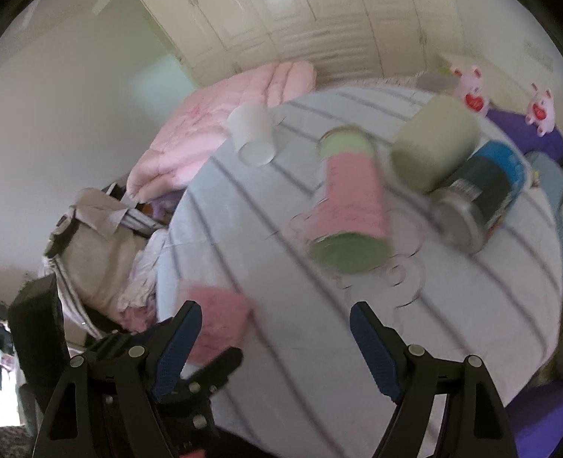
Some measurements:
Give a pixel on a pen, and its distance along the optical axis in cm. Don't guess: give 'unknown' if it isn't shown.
unknown
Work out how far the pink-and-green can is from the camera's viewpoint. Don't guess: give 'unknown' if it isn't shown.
15.6 centimetres
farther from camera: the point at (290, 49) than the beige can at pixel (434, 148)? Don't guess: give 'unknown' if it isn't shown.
yes
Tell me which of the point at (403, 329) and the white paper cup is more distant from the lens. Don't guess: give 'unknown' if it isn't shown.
the white paper cup
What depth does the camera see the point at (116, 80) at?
165.5 centimetres
